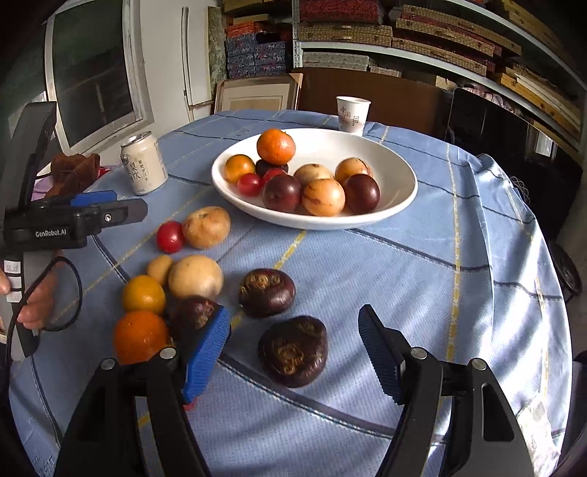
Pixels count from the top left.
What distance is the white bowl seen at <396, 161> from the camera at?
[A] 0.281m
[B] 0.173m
[A] 0.281m
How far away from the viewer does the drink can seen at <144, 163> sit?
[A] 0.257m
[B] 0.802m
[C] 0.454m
[A] 0.257m
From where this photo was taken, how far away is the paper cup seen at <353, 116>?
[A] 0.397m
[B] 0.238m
[A] 0.397m
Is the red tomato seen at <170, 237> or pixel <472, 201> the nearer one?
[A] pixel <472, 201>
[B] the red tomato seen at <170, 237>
[B] the red tomato seen at <170, 237>
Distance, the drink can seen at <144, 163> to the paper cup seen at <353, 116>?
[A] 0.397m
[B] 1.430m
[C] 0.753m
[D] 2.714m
[A] 0.397m
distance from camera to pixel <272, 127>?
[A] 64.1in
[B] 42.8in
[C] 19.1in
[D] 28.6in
[C] 19.1in
